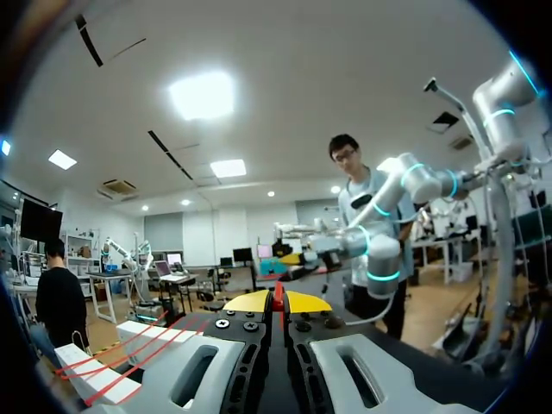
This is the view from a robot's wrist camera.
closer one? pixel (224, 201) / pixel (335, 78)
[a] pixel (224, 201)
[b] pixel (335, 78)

b

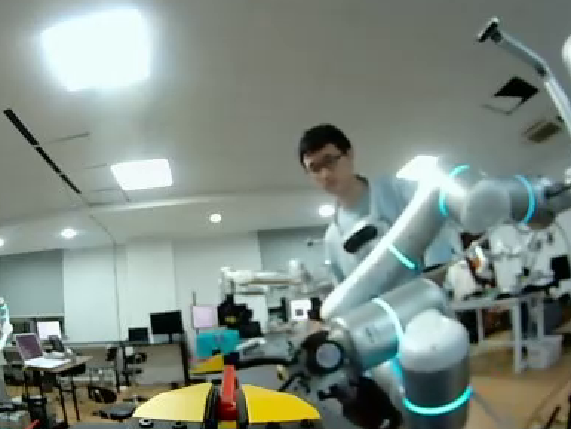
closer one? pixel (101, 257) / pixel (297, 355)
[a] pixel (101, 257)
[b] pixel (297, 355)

b

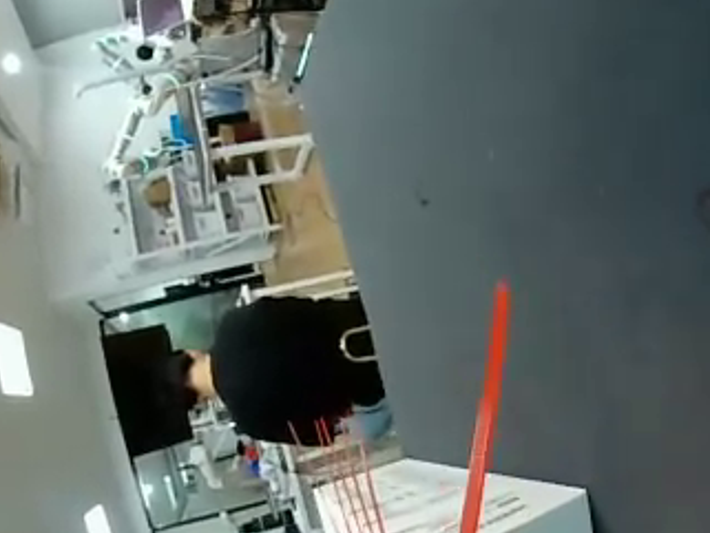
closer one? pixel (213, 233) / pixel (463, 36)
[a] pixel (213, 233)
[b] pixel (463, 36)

b

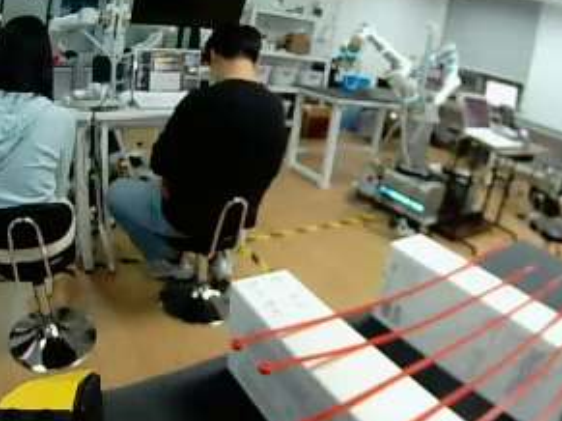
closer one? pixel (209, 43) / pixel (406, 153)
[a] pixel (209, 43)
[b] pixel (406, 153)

a

